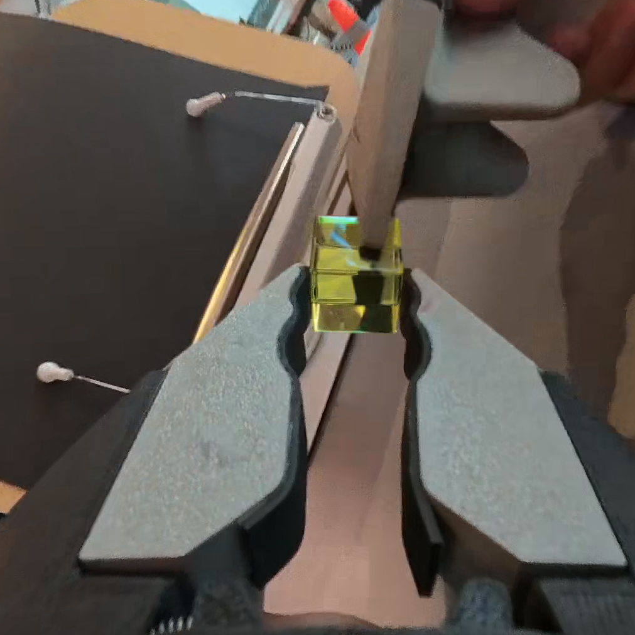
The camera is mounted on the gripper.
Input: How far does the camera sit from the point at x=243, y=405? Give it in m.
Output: Close to 0.088 m.
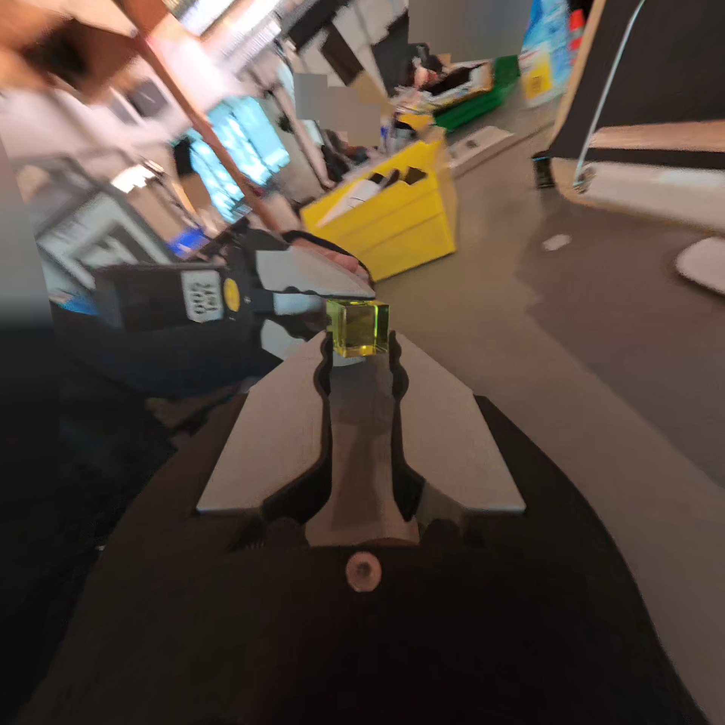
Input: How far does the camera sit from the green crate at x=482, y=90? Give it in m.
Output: Close to 0.808 m.
